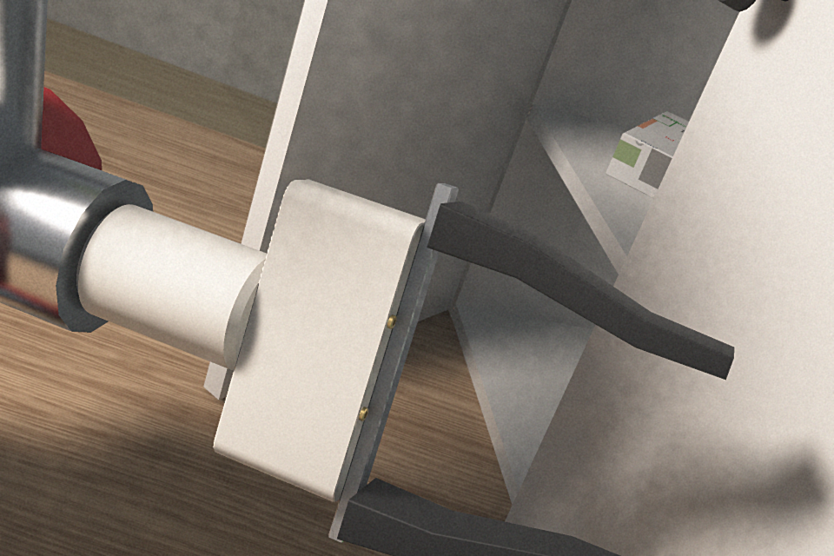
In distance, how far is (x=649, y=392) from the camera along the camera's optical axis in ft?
1.631

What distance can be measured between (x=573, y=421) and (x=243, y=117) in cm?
286.8

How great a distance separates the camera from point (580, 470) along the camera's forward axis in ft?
1.797

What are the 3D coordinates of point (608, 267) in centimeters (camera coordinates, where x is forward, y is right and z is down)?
(82.7, 14.5, -0.8)

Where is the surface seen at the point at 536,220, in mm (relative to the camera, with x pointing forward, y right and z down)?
(795, 87, -42)

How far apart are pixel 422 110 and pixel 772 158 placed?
26.3 centimetres

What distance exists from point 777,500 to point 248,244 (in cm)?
32.4

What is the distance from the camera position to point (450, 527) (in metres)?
0.375

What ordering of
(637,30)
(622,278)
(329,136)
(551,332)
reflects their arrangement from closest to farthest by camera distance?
(622,278) < (329,136) < (637,30) < (551,332)

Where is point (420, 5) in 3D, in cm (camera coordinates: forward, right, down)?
(59.6, 0.2, -14.9)

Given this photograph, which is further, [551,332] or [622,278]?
[551,332]

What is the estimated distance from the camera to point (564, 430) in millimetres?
574

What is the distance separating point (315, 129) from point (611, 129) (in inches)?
9.96

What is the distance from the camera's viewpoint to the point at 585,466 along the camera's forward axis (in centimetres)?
54.4

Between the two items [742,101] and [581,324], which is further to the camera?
[581,324]

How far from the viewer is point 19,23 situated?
0.366 metres

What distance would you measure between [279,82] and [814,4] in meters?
3.130

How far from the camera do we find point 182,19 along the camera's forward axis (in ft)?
11.249

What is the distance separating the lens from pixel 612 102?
2.475 feet

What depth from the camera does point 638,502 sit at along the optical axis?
48.8 cm

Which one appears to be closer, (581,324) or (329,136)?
(329,136)

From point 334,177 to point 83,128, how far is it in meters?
0.196

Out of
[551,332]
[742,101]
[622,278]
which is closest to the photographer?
[742,101]
